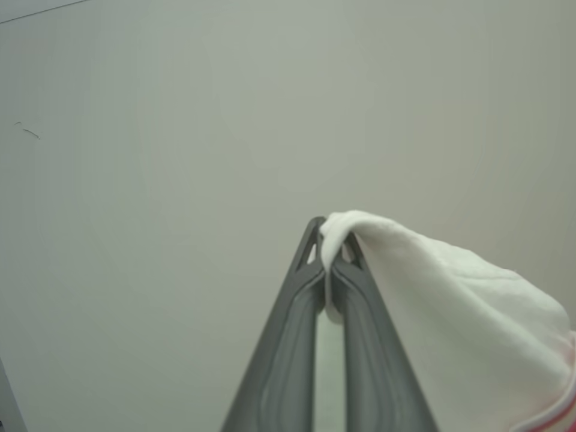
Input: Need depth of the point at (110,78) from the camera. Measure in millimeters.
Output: About 389 mm from the camera.
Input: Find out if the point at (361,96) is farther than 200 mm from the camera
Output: Yep
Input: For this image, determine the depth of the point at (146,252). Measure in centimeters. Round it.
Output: I'd estimate 39 cm.
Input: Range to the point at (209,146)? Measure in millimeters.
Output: It's about 358 mm away.
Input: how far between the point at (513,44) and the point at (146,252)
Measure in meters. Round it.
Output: ~0.57 m
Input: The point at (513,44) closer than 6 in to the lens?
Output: Nope
